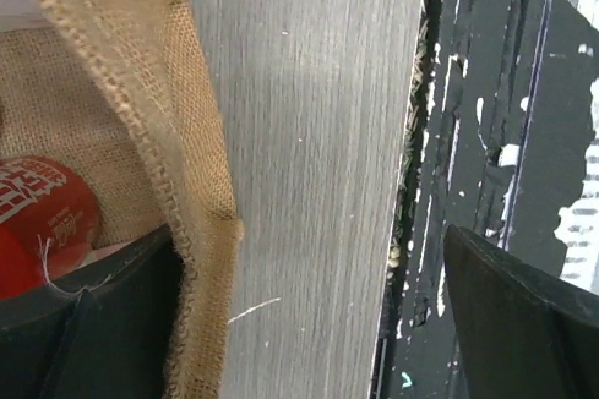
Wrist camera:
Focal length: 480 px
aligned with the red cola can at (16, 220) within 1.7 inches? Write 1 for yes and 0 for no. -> 0
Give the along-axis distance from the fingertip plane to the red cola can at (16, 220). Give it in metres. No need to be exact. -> Around 0.01 metres
